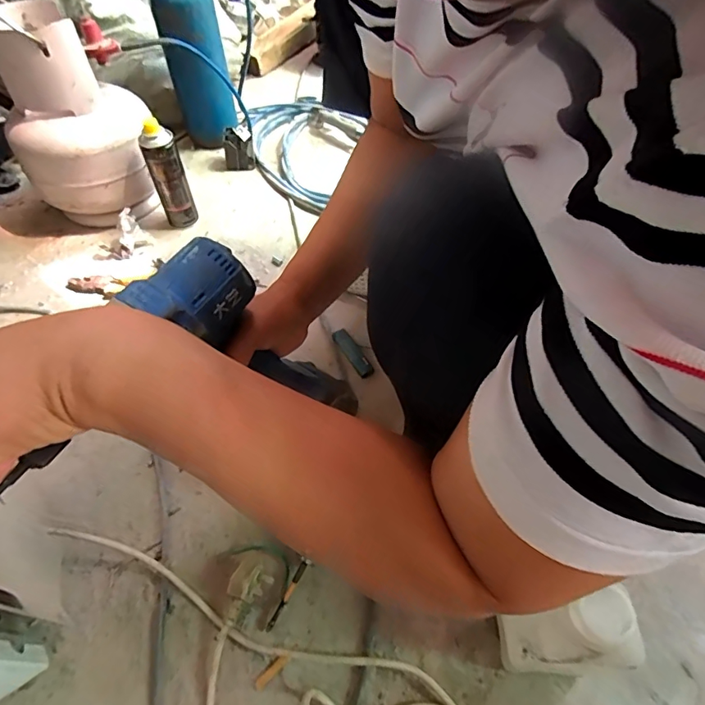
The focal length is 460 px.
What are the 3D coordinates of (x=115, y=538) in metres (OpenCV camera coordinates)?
(-0.258, 0.203, 0.503)

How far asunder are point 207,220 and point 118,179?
0.476 feet

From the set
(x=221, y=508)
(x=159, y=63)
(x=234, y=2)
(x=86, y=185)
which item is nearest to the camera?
(x=221, y=508)

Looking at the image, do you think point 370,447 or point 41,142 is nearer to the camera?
point 370,447

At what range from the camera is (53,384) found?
0.652 ft

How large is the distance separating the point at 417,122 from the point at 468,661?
1.565 ft

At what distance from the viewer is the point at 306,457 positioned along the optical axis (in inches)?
8.36

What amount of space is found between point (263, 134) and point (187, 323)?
0.82m

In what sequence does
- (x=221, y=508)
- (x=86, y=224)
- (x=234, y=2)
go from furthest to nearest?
(x=234, y=2)
(x=86, y=224)
(x=221, y=508)

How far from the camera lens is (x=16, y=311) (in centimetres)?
67.6

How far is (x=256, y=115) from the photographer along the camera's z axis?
1008 millimetres

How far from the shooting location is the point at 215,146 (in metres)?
0.94

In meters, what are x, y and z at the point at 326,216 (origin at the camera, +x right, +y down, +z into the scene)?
(-0.024, -0.124, 0.420)

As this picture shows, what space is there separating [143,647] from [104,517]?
0.479 feet

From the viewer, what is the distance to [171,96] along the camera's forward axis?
931 millimetres

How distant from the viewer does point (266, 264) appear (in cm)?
75.4

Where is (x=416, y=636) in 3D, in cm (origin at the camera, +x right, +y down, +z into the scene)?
(6.2, 27.8, 45.1)

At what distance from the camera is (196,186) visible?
0.85 metres

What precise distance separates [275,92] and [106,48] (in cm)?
57.5

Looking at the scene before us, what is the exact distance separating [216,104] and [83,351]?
877 millimetres

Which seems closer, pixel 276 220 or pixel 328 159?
pixel 276 220

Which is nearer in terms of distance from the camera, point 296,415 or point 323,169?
point 296,415

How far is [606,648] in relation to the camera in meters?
0.33
